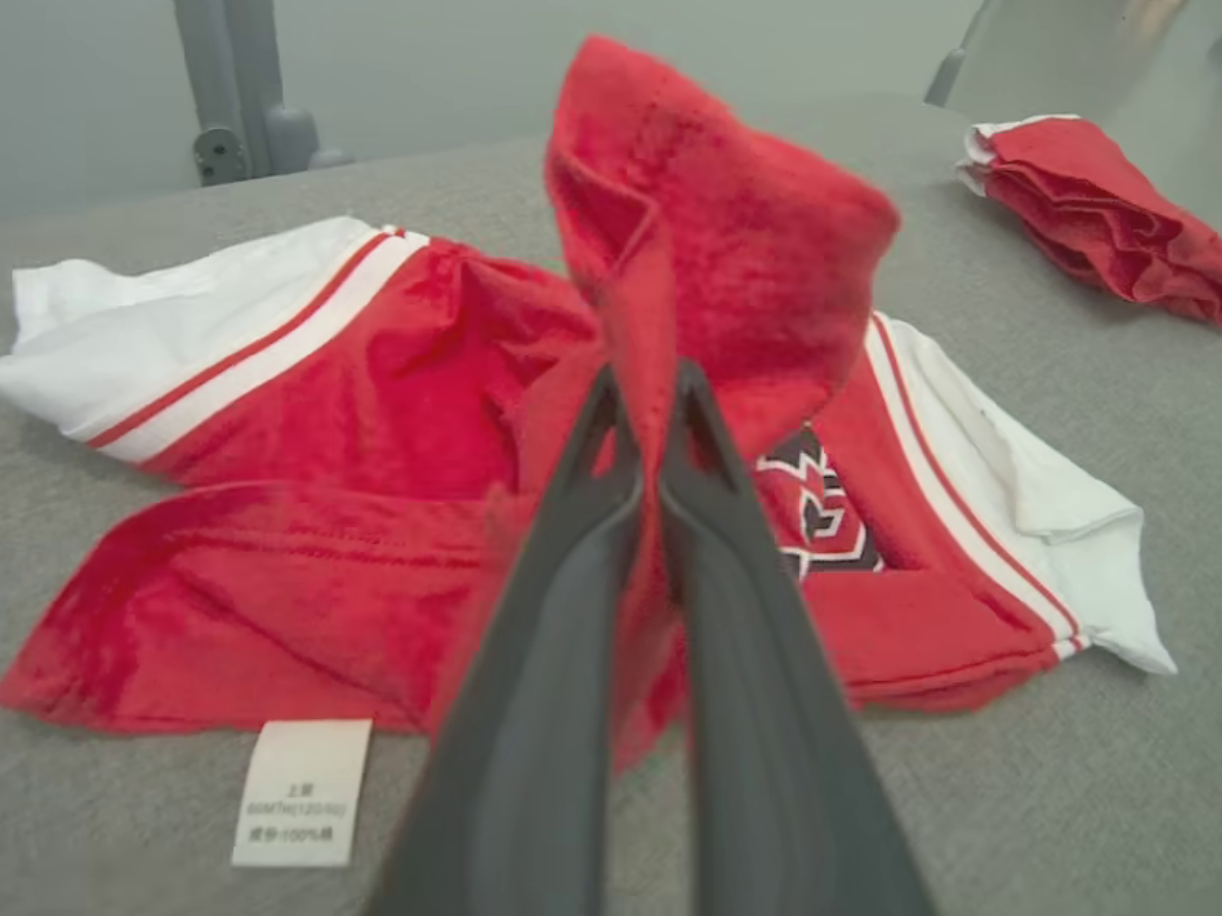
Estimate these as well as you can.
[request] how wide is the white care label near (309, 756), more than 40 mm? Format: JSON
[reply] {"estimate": false}
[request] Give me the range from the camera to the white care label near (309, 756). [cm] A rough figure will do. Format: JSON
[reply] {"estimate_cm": 17}
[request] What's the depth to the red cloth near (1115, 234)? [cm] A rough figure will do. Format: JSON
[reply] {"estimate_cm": 38}
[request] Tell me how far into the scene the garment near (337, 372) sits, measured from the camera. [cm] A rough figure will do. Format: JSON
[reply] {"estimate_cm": 22}
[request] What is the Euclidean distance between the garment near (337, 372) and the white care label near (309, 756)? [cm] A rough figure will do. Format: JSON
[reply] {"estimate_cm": 10}
